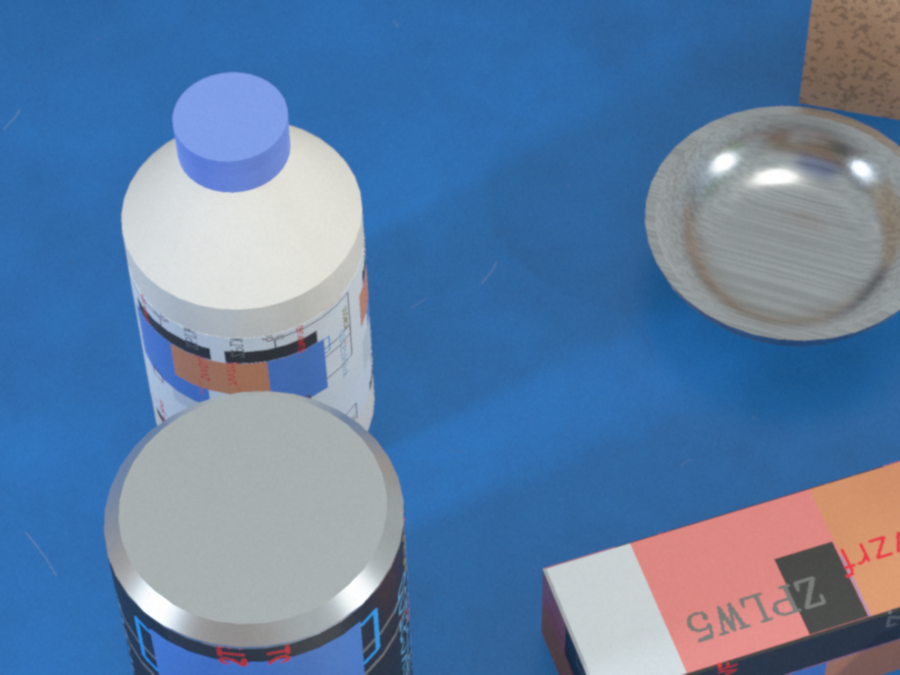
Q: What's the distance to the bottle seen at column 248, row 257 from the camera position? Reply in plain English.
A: 761 mm.
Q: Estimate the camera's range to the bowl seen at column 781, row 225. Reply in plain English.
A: 890 mm.
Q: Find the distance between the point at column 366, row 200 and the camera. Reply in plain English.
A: Maybe 903 mm.
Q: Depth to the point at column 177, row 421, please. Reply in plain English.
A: About 724 mm from the camera.
